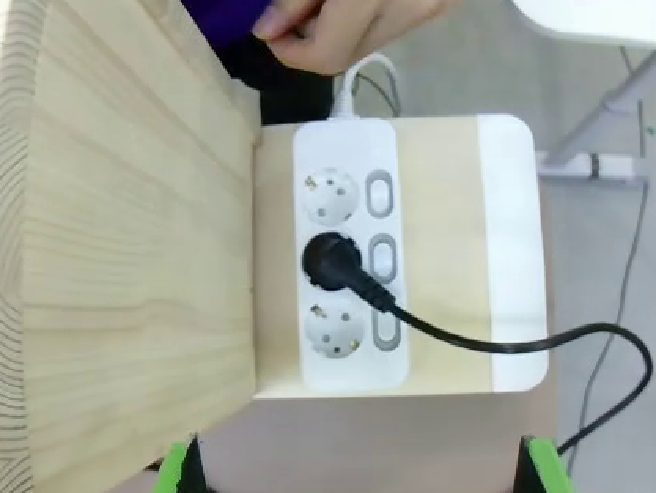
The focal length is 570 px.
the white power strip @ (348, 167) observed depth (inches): 14.5
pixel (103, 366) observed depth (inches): 6.9
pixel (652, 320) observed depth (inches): 49.9
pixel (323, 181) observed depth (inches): 14.8
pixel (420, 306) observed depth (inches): 15.3
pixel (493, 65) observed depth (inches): 55.3
